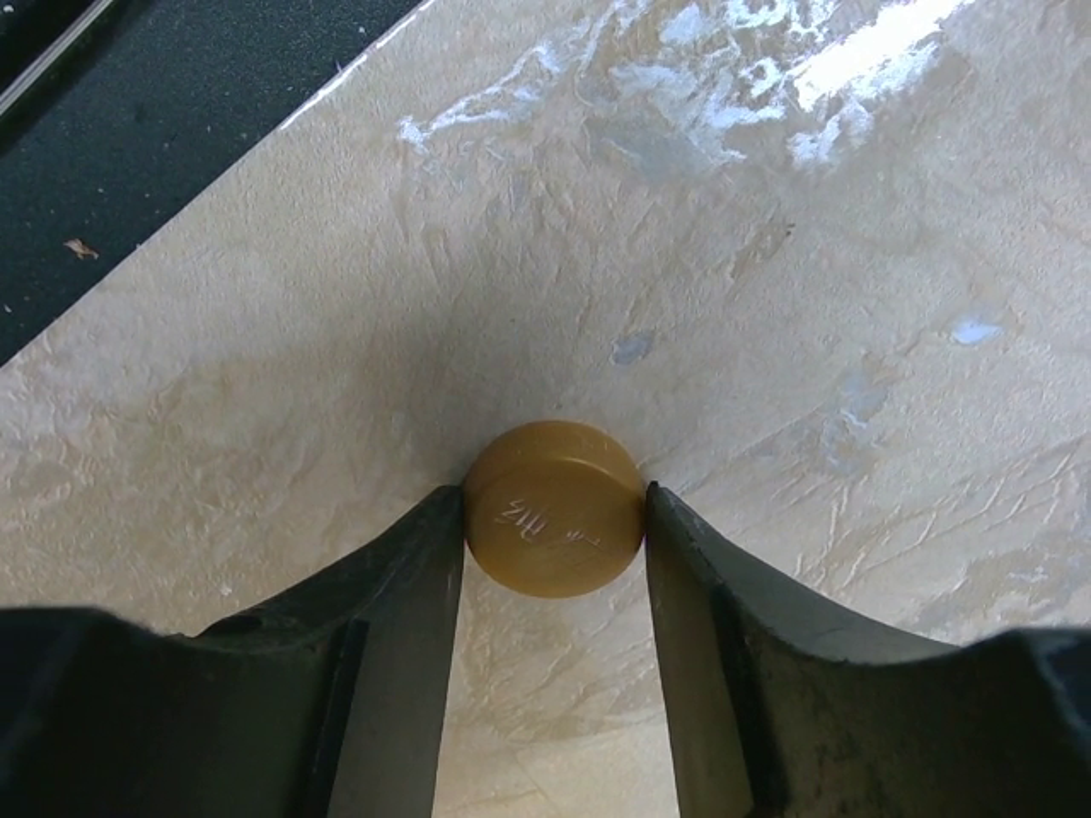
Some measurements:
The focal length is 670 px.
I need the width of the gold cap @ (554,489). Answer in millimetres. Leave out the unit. 36
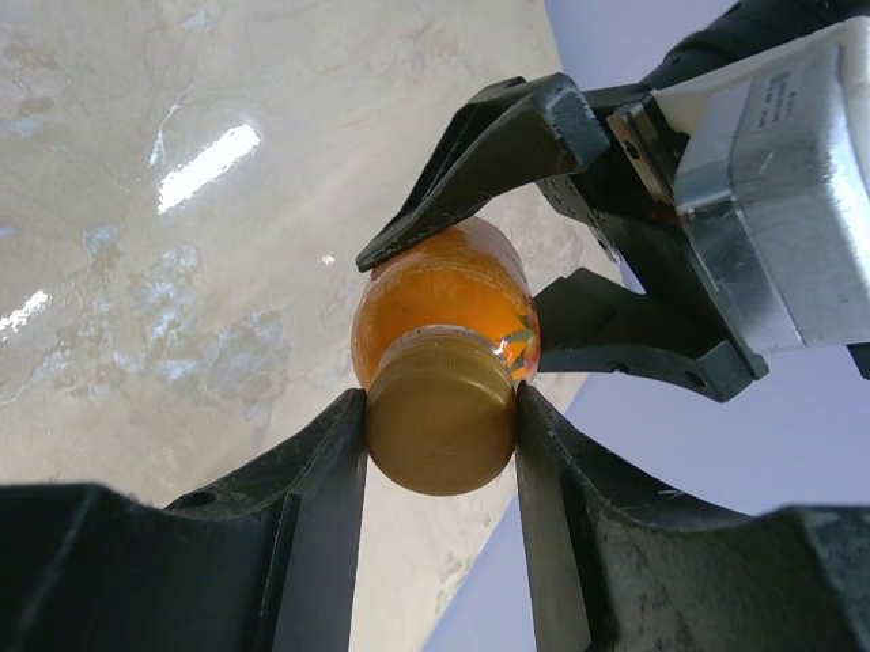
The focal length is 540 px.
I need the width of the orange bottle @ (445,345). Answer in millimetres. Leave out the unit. 60
